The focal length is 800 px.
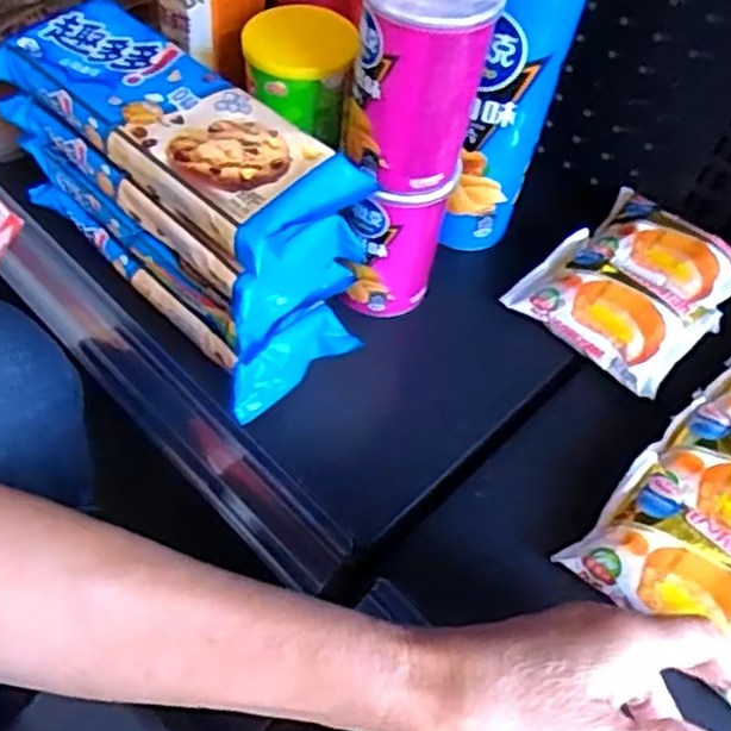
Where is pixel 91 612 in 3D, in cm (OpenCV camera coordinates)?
(-10.6, 9.4, 30.7)

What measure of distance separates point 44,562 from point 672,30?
488 mm

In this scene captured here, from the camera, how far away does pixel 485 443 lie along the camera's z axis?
1.623ft

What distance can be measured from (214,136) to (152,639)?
24.1cm

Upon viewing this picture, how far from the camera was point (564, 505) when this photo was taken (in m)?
0.473

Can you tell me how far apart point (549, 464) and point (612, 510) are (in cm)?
4.7

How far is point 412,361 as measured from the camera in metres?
0.535

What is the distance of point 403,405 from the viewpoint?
1.690 ft

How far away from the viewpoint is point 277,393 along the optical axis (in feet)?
1.558

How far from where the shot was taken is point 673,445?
1.569 ft

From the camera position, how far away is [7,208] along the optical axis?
0.550 meters

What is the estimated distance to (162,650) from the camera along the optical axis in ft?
1.018

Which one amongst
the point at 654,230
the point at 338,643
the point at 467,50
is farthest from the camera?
the point at 654,230

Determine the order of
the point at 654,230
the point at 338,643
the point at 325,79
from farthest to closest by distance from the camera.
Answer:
the point at 654,230
the point at 325,79
the point at 338,643

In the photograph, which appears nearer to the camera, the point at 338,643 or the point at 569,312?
the point at 338,643

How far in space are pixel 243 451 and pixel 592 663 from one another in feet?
0.751

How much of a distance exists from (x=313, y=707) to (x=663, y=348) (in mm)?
328

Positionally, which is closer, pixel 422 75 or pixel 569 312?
pixel 422 75

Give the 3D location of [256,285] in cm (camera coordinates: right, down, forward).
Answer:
(-5.6, -4.1, 39.8)

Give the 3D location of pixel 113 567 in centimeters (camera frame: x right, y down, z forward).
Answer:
(-10.0, 7.9, 31.4)

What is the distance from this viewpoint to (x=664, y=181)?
594 mm

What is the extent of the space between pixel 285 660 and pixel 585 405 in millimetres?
284

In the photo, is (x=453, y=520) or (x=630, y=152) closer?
(x=453, y=520)
